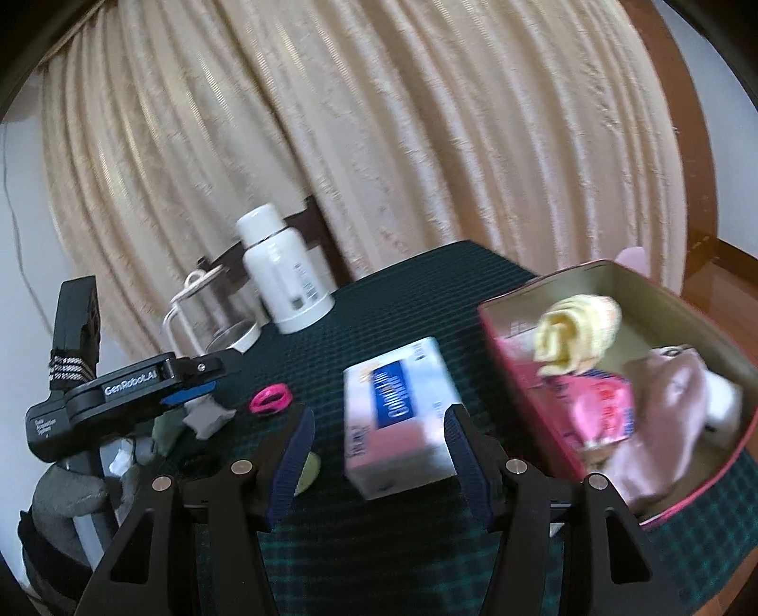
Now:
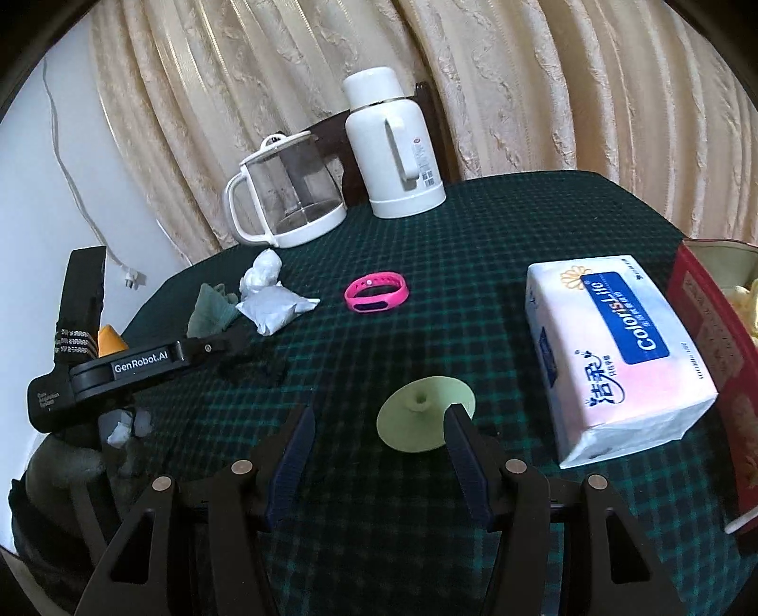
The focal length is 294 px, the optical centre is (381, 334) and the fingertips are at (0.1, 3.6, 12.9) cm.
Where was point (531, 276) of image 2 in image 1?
[346, 377]
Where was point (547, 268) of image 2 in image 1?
[353, 369]
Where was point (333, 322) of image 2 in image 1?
[245, 426]
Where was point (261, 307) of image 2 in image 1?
[199, 419]
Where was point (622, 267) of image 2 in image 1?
[409, 352]
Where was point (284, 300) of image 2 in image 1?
[214, 412]
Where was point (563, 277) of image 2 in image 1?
[360, 375]
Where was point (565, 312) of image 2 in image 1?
[352, 401]
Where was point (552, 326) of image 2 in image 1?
[346, 412]
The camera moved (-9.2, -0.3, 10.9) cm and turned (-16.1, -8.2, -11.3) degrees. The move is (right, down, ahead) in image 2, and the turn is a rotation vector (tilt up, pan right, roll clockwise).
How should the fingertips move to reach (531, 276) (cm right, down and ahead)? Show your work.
Match in image 1: (346, 377)
Lens distortion: too large to triangulate
Depth by eye ≈ 17.1 cm
Right of the camera ≈ 9.8 cm
Down from the camera ≈ -3.7 cm
Offset = (right, down, depth) - fingertips = (9.8, -3.7, 17.1) - (0.1, 3.6, 12.9) = (9.7, -7.3, 4.2) cm
Between the fingers? no
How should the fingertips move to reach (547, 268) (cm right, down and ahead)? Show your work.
Match in image 1: (353, 369)
Lens distortion: too large to triangulate
Depth by eye ≈ 16.4 cm
Right of the camera ≈ 10.8 cm
Down from the camera ≈ -4.3 cm
Offset = (right, down, depth) - fingertips = (10.8, -4.3, 16.4) - (0.1, 3.6, 12.9) = (10.7, -7.9, 3.5) cm
Between the fingers? no
